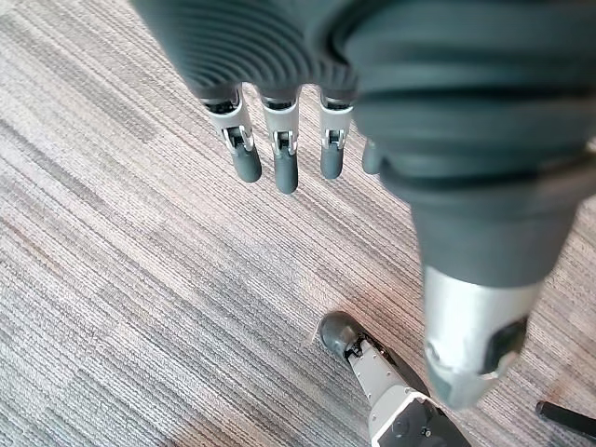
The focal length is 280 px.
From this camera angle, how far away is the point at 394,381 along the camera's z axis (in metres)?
0.281

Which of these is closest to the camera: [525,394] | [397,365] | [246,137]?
[246,137]

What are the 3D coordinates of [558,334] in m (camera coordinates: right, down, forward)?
(0.425, 0.174, 0.467)

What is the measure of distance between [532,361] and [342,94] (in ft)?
1.864

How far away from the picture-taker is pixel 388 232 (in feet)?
1.572

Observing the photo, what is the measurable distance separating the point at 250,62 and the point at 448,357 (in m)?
0.082

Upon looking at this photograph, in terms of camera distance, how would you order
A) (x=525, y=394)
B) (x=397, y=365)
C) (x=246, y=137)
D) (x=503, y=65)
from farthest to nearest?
1. (x=525, y=394)
2. (x=397, y=365)
3. (x=246, y=137)
4. (x=503, y=65)

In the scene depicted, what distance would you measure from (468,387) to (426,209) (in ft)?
0.147

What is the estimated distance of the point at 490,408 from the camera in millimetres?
435

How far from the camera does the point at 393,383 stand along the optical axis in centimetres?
28.0

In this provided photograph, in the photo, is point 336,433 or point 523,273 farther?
point 336,433

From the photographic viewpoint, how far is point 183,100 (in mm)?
481

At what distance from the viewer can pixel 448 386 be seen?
0.067 meters

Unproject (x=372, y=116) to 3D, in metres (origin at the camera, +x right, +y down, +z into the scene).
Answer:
(0.012, -0.021, 0.051)

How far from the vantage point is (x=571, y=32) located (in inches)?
1.42

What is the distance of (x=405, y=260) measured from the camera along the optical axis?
473mm

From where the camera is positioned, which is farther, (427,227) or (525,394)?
(525,394)

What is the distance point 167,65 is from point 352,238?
435 millimetres

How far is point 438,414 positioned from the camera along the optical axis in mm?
222

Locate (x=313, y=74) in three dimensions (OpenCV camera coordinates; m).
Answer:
(0.002, -0.039, 0.069)

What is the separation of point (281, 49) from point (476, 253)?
57 mm

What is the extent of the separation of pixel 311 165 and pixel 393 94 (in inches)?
17.76

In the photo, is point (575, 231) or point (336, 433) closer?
point (336, 433)
